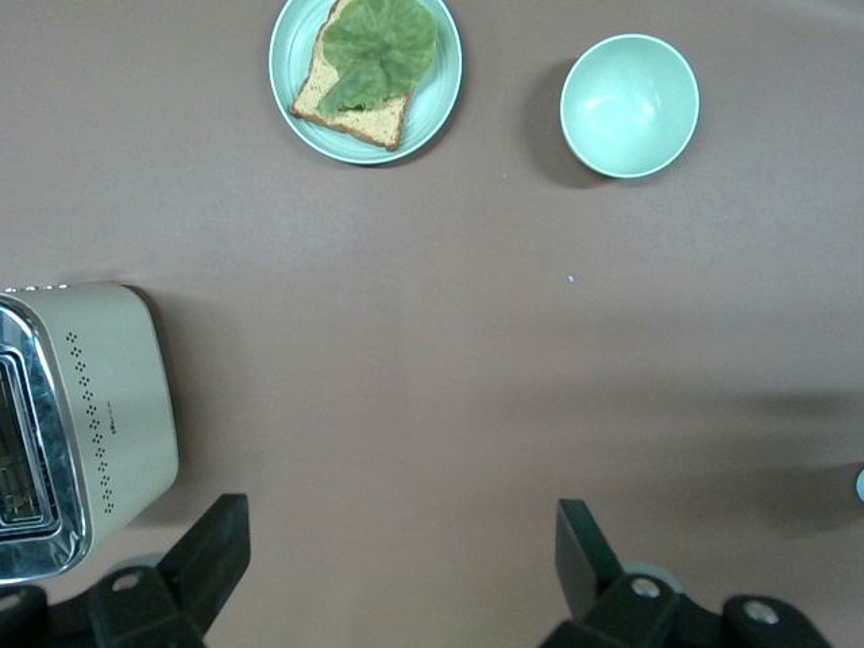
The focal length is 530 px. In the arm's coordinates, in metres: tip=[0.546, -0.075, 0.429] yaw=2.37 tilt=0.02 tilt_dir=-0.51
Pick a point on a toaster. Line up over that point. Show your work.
Toaster: pixel (88, 439)
Where the gripper would land: (433, 349)
Offset right in the picture: about -0.303 m
Offset up in the picture: about -0.056 m
Picture right, in the arm's axes = (cos(yaw), sin(yaw)) = (cos(2.37), sin(2.37)) = (-0.717, 0.697)
Picture up, in the arm's axes = (-sin(yaw), cos(yaw)) = (-0.697, -0.717)
Move = offset right * picture right + offset up * picture up = -0.303 * (-0.717, 0.697) + (-0.056) * (-0.697, -0.717) = (0.256, -0.171) m
Goal = tip + move = (0.546, -0.075) + (0.256, -0.171) = (0.802, -0.246) m
Distance to move = sqrt(0.256^2 + (-0.171)^2) = 0.308 m
Already lined up (within 0.02 m)? 0.308 >= 0.02, so no
